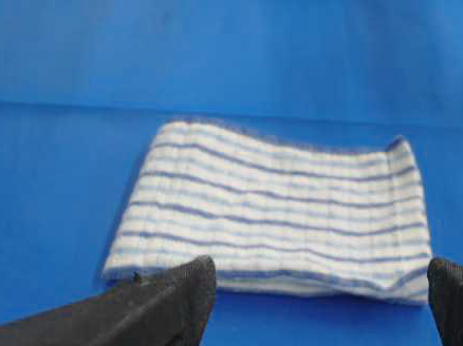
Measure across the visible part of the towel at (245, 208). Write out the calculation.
Real span ≈ 18.4 cm
Endpoints: (128, 198), (427, 224)
Apparent span = sqrt((427 - 128)^2 + (224 - 198)^2) = 300 px
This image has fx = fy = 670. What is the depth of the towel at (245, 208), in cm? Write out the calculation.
Depth = focal length * real span / apparent span = 670 * 18.4 / 300 = 41.1 cm
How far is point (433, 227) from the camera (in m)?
0.44
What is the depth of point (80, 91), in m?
0.52
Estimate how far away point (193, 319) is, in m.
0.15
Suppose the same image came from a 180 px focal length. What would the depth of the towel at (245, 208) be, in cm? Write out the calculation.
Depth = focal length * real span / apparent span = 180 * 18.4 / 300 = 11.0 cm
